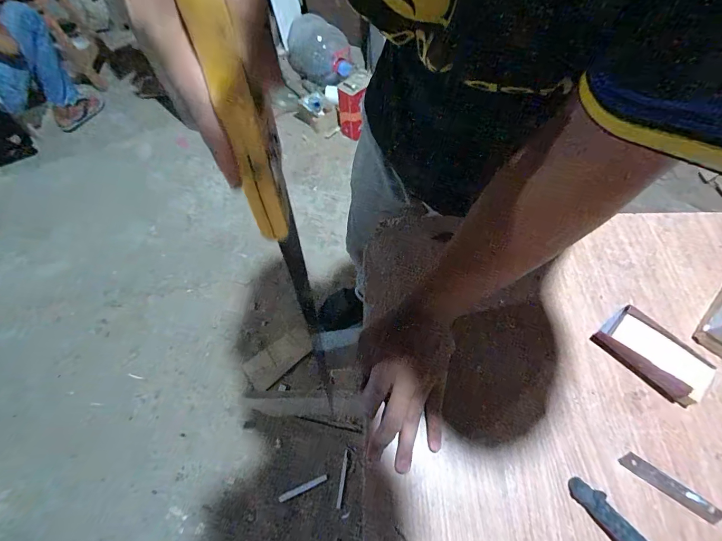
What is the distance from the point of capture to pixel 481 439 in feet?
1.228

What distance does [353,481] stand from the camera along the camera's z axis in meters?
0.987

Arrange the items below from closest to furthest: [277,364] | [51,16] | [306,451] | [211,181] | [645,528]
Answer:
[645,528]
[306,451]
[277,364]
[211,181]
[51,16]

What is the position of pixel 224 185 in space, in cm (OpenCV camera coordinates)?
(-59.4, -36.5, 147.4)

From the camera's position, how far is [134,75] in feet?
6.212

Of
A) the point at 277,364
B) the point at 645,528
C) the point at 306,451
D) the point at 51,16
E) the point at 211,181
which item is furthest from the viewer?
the point at 51,16

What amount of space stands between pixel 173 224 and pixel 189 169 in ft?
0.926

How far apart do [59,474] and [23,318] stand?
1.873 feet

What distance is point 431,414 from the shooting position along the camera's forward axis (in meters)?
0.381

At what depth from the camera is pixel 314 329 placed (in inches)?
47.73

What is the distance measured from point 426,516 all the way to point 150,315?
1.244 m

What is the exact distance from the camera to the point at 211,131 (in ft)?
0.631

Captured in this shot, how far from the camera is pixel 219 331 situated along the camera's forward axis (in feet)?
4.005

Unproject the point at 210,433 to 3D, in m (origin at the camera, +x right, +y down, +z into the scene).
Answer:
(-0.463, 0.498, 1.041)

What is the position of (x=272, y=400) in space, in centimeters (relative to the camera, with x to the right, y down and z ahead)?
(-28.4, 41.4, 108.8)

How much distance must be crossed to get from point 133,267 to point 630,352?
5.154ft

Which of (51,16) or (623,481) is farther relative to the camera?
(51,16)

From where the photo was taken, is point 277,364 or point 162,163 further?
point 162,163

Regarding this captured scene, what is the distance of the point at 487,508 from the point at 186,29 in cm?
44.9

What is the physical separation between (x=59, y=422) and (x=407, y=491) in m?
1.253

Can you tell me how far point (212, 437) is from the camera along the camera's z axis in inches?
40.77

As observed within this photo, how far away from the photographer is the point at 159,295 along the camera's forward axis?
1.299 m

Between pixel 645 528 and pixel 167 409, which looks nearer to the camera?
pixel 645 528
